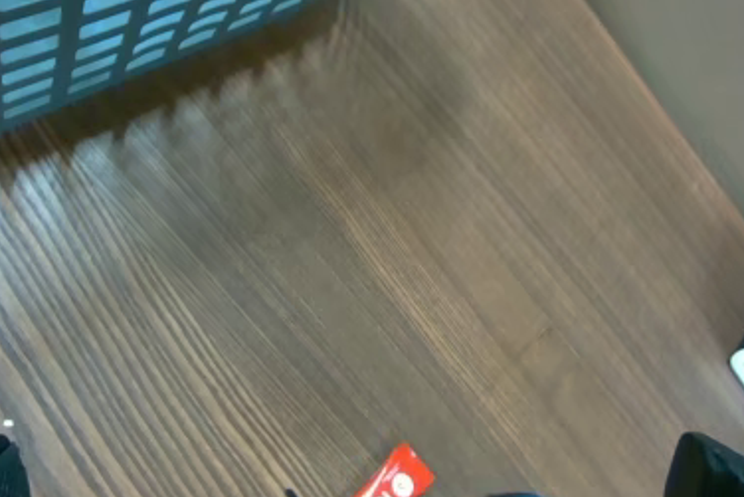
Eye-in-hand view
my fingertips and the red packet, less than 9 in apart?
(A) No
(B) Yes
Answer: A
